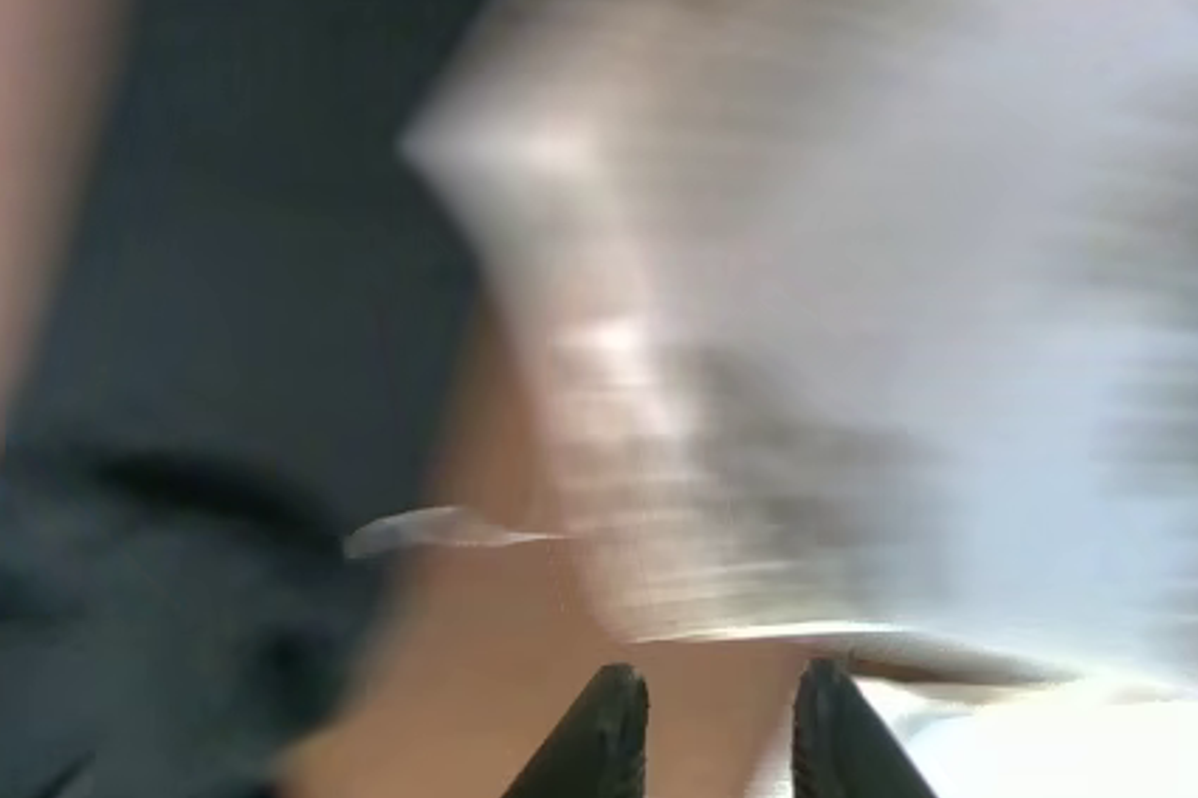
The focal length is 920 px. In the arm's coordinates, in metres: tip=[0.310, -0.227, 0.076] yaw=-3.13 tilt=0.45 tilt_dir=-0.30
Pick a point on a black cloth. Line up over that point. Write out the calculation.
Black cloth: pixel (54, 751)
Where the gripper would land: (919, 454)
Offset right in the image ≈ -0.337 m
Offset up in the image ≈ -0.185 m
Image right, in the arm's axes = (cos(yaw), sin(yaw)) = (cos(-3.13), sin(-3.13)) = (-1.000, -0.012)
Image up, in the arm's axes = (-sin(yaw), cos(yaw)) = (0.012, -1.000)
Move = offset right · image right + offset up · image up = -0.337 · (-1.000, -0.012) + (-0.185) · (0.012, -1.000) = (0.335, 0.189) m
Goal = tip + move = (0.310, -0.227) + (0.335, 0.189) = (0.645, -0.038) m
Distance to move = √(0.335² + 0.189²) = 0.385 m
Lined up before the move (within 0.02 m)? 0.385 ≥ 0.02, so no
